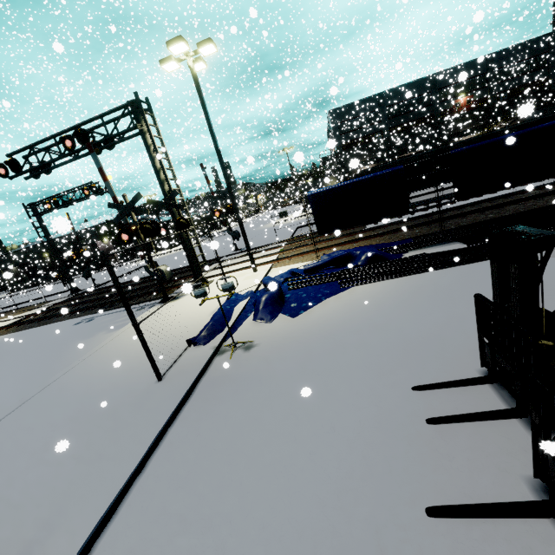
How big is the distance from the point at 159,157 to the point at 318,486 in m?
9.05

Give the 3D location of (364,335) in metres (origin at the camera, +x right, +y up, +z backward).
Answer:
(1.89, -1.25, -6.01)

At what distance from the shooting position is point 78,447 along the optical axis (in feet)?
16.0

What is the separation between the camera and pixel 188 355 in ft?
23.3

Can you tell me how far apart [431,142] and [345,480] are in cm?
5456

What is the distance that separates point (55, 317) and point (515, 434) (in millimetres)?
23042

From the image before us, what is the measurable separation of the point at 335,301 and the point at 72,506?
6.76m

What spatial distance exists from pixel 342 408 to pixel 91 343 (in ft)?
36.3

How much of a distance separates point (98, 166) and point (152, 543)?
528 inches

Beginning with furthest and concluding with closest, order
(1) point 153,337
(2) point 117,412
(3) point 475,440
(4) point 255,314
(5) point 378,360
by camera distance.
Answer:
(1) point 153,337 → (4) point 255,314 → (2) point 117,412 → (5) point 378,360 → (3) point 475,440

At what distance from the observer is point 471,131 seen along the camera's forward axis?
44.1 m

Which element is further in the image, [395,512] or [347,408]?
[347,408]

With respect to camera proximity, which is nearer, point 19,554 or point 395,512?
point 395,512

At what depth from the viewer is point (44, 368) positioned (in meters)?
10.1

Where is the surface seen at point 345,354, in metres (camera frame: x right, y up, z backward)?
(1.36, -1.54, -5.55)

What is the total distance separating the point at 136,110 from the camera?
12.2 m

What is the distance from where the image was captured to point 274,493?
3.29 m

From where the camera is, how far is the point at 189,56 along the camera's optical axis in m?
11.6

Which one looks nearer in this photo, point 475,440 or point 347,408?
point 475,440

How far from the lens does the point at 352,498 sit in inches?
118

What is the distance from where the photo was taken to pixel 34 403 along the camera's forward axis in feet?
22.9

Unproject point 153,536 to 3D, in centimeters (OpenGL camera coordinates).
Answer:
(-143, -300, -321)

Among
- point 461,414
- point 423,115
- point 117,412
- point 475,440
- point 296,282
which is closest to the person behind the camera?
point 475,440
